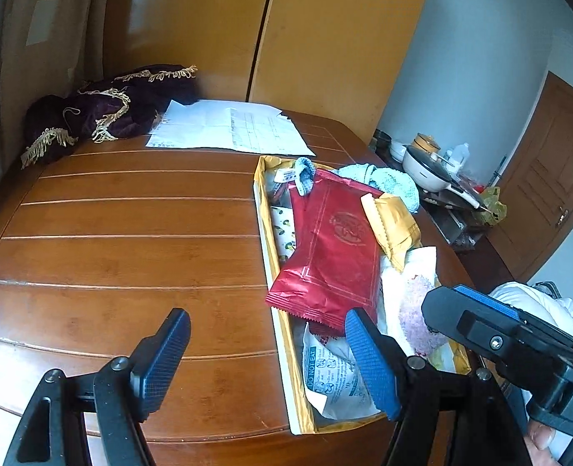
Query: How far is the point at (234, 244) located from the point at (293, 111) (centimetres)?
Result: Around 52.8 centimetres.
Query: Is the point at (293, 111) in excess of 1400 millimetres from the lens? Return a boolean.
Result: False
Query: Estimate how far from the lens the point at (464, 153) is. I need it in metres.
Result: Around 1.312 metres.
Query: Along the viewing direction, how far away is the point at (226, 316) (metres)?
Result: Around 0.199 metres.
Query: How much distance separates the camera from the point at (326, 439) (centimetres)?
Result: Around 14.4 centimetres.
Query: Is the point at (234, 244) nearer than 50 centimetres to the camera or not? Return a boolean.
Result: True
